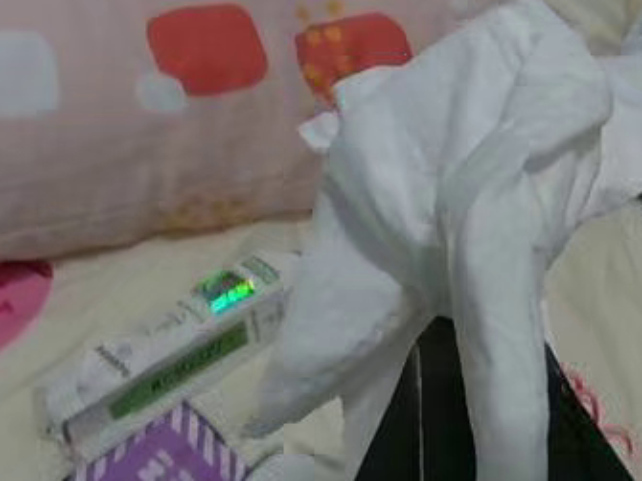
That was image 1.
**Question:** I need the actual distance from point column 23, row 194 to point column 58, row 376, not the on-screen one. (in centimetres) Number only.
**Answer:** 8.6

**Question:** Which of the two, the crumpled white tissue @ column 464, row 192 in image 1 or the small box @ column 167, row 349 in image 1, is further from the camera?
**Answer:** small box

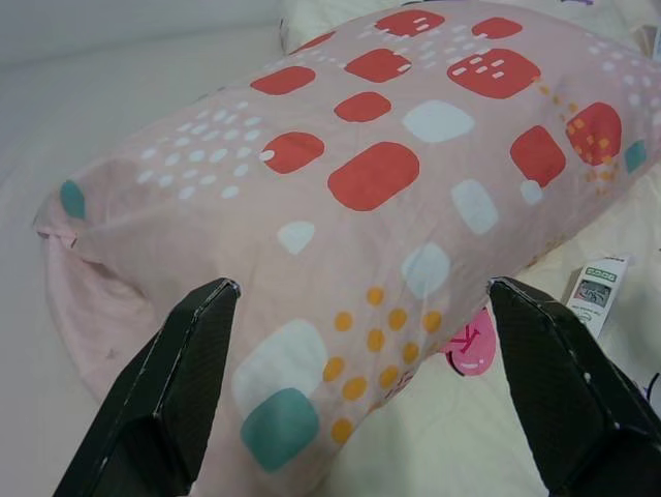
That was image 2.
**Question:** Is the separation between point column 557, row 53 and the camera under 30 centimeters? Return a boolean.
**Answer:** False

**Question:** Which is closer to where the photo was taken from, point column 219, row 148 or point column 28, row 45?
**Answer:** point column 219, row 148

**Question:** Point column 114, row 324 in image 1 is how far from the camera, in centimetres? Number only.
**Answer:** 40.0

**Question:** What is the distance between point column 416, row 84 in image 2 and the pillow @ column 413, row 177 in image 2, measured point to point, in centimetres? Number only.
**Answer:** 11.5

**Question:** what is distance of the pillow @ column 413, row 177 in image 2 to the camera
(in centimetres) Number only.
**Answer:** 32.6

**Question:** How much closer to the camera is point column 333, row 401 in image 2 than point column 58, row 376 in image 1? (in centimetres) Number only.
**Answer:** 9.0

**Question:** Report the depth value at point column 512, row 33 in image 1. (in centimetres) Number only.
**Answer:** 11.7

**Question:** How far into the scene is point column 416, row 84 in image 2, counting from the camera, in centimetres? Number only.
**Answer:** 38.7

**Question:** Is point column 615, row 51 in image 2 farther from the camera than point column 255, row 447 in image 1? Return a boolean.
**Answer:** True

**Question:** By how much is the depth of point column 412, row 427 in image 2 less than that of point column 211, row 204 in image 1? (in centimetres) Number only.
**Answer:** 10.3

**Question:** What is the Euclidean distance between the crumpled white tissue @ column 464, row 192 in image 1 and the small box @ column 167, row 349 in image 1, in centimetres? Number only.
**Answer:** 29.6

